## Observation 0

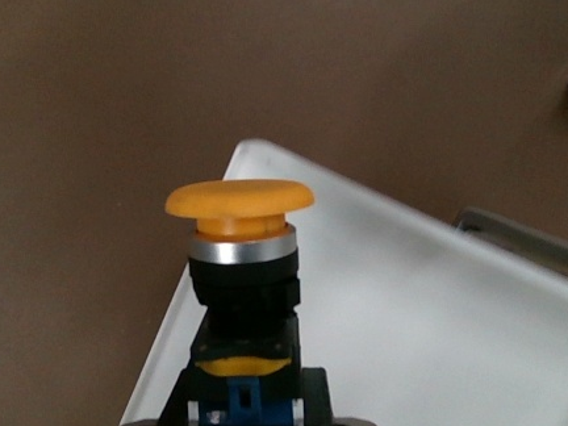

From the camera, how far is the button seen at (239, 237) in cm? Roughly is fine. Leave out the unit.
13
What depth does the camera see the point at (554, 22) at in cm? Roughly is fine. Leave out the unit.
42
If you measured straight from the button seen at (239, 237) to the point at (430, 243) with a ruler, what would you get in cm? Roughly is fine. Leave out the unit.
12
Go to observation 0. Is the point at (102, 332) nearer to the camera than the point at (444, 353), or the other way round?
point at (444, 353)
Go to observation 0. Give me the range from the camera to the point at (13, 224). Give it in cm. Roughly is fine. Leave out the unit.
44
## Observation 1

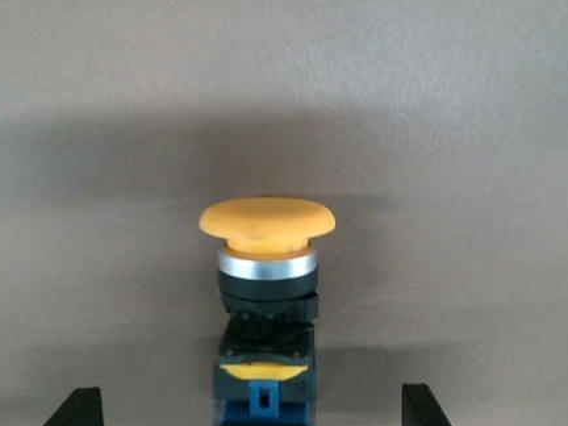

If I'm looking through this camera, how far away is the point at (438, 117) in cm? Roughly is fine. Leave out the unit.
16
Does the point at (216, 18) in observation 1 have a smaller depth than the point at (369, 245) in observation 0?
yes
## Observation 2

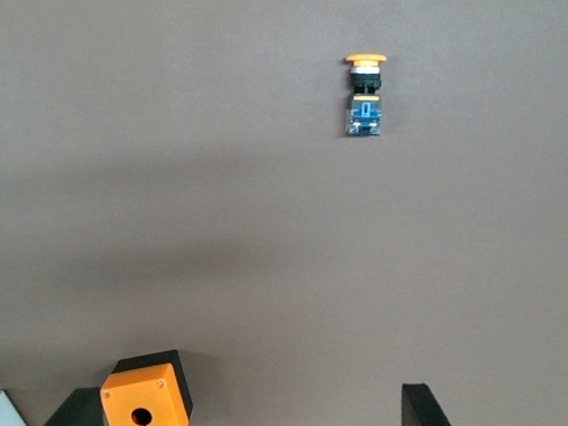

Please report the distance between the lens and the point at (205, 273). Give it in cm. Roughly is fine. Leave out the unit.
56
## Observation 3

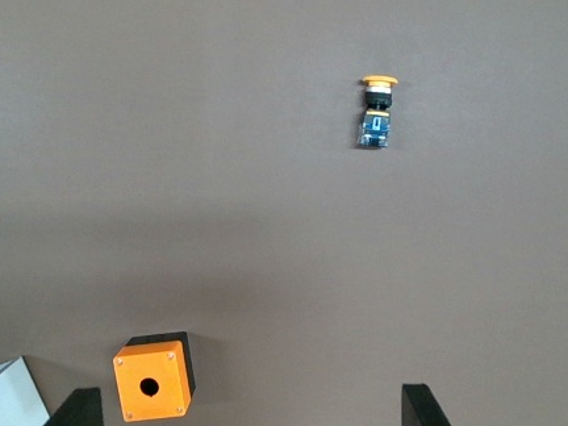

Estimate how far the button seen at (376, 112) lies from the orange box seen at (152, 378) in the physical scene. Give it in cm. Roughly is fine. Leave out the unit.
39
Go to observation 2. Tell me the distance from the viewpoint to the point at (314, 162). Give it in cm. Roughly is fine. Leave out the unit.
53
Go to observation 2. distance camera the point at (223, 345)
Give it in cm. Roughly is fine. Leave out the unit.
58
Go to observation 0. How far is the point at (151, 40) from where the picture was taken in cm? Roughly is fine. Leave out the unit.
41
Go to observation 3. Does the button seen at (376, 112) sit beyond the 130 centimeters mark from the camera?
no
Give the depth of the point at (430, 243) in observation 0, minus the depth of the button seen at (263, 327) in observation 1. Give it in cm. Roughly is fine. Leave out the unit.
7
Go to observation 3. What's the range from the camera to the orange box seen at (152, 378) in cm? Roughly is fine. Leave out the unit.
57
